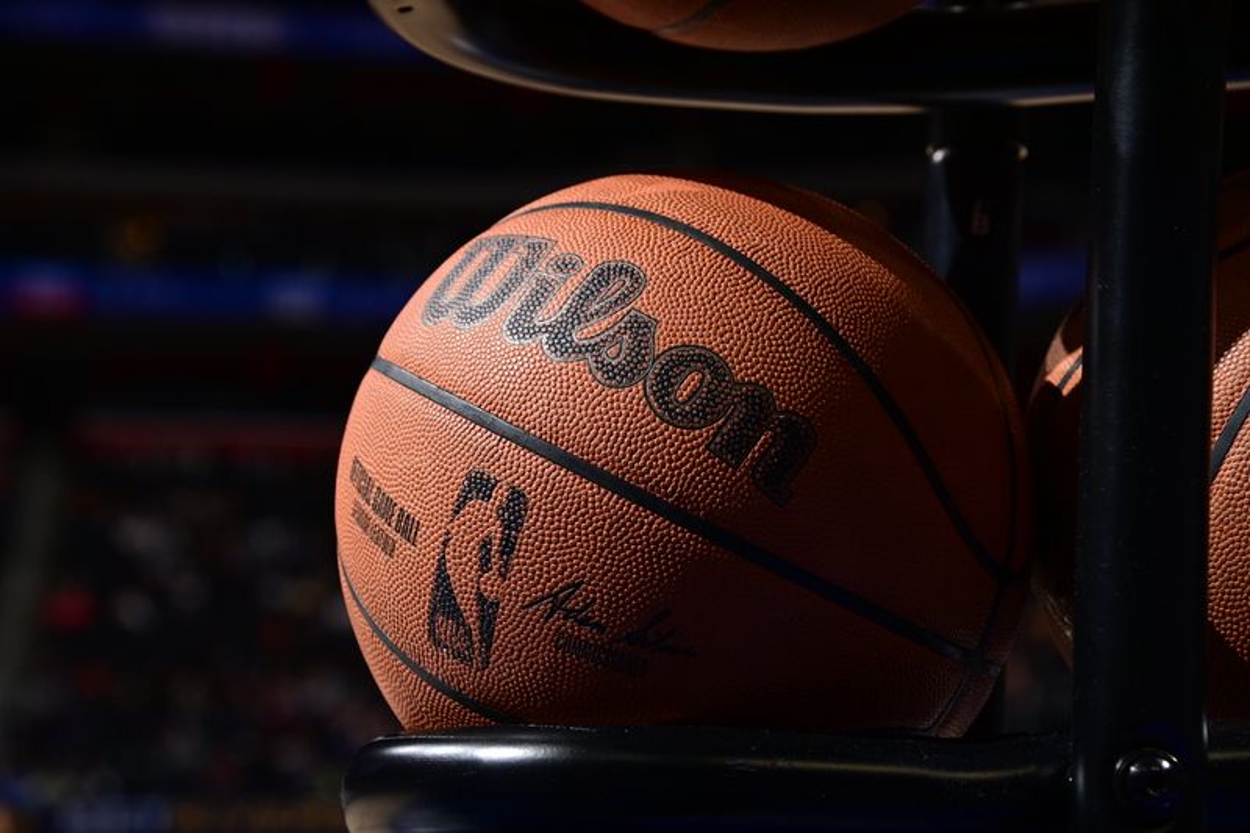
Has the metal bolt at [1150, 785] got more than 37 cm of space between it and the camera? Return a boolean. true
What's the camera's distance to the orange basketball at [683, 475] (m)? ~0.820 m
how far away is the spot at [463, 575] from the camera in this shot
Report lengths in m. ~0.838 m
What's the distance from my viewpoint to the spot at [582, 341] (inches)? ~33.3 in
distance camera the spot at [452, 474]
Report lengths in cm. ~84.9 cm
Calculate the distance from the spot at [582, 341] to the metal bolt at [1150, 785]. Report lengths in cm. ~25.1 cm
